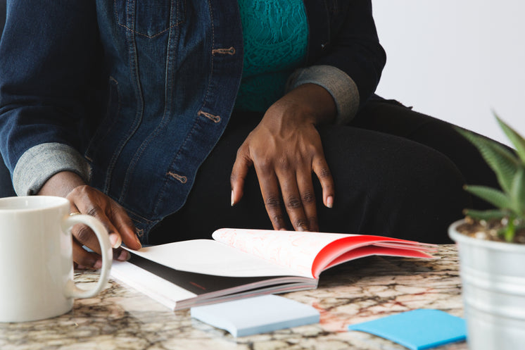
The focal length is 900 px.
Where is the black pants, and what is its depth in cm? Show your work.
Location: (366, 176)
Endpoints: (149, 235), (484, 165)
Span in pixels = √((484 - 149)² + (235 - 165)²) = 342 px
Actual span ≈ 39.2 cm
Distance from the camera = focal length · actual span / span in pixels = 900 · 39.2 / 342 = 103.2 cm
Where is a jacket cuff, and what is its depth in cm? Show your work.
Location: (46, 166)
Endpoints: (13, 177), (81, 155)
Span in pixels = √((81 - 13)² + (177 - 155)²) = 71 px
Actual span ≈ 8.0 cm
Distance from the camera = focal length · actual span / span in pixels = 900 · 8.0 / 71 = 101.4 cm
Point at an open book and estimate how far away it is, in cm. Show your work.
Location: (249, 263)
Endpoints: (114, 277), (432, 246)
Span in pixels = √((432 - 114)² + (277 - 246)²) = 320 px
Actual span ≈ 28.3 cm
Distance from the camera = focal length · actual span / span in pixels = 900 · 28.3 / 320 = 79.6 cm
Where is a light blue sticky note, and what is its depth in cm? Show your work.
Location: (257, 314)
Endpoints: (192, 315), (317, 313)
Span in pixels = √((317 - 192)² + (315 - 313)²) = 125 px
Actual span ≈ 9.7 cm
Distance from the camera = focal length · actual span / span in pixels = 900 · 9.7 / 125 = 69.8 cm
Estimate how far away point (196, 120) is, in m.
1.108
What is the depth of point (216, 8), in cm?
109.0
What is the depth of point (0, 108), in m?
1.090
